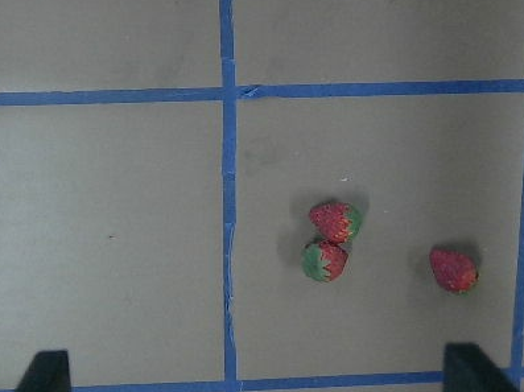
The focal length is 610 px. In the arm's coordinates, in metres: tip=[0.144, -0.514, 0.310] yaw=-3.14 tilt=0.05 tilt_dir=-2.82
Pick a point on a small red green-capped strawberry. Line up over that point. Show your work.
Small red green-capped strawberry: pixel (324, 258)
Spot straight below the gripper: (206, 180)
Gap right in the picture ~ 0.085 m
Gap up in the picture ~ -0.057 m
Picture right, in the arm's axes = (cos(yaw), sin(yaw)) = (cos(-3.14), sin(-3.14)) = (-1.000, -0.002)
Picture up, in the arm's axes = (-sin(yaw), cos(yaw)) = (0.002, -1.000)
Move = gap right * picture right + gap up * picture up = 0.085 * (-1.000, -0.002) + (-0.057) * (0.002, -1.000) = (-0.085, 0.057) m
New position = tip + move = (0.144, -0.514) + (-0.085, 0.057) = (0.059, -0.457) m
Length of the move = sqrt((-0.085)**2 + 0.057**2) = 0.102 m
Lined up already (within 0.02 m)? 0.102 >= 0.02, so no
